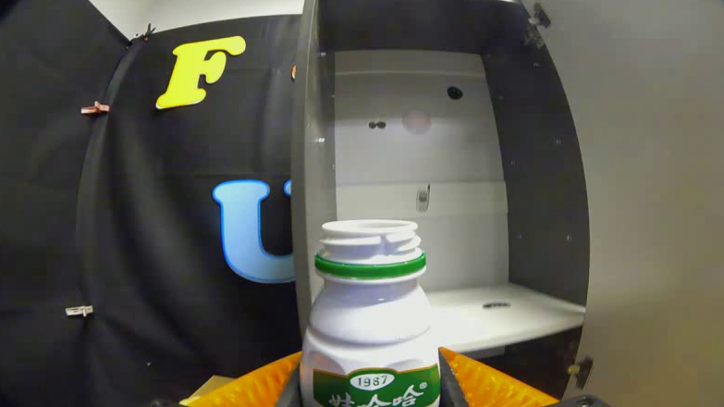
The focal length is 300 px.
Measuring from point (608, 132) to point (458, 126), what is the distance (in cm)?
38.4

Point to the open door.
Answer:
[687,182]

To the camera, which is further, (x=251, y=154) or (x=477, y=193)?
(x=251, y=154)

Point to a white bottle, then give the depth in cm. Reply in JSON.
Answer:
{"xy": [372, 357], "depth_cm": 8.7}

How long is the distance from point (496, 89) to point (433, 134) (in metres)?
0.206

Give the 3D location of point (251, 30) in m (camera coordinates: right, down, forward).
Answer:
(-0.408, -0.721, 0.852)

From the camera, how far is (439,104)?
0.623 metres

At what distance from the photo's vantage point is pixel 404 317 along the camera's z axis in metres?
0.095

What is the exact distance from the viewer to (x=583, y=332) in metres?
0.277

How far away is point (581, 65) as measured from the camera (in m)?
0.276

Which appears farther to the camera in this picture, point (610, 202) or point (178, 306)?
point (178, 306)

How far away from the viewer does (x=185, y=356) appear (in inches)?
25.73

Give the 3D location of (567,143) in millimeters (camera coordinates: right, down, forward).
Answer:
(304, -103, 356)

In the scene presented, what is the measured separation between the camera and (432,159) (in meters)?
0.606

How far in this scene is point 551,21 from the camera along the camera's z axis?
304 millimetres

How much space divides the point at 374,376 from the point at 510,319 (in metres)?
0.325

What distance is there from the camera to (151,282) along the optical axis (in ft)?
2.194

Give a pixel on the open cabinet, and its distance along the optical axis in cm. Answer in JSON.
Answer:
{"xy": [418, 153], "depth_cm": 60.7}

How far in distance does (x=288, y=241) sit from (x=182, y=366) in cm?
58.1

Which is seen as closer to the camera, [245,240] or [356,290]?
[356,290]
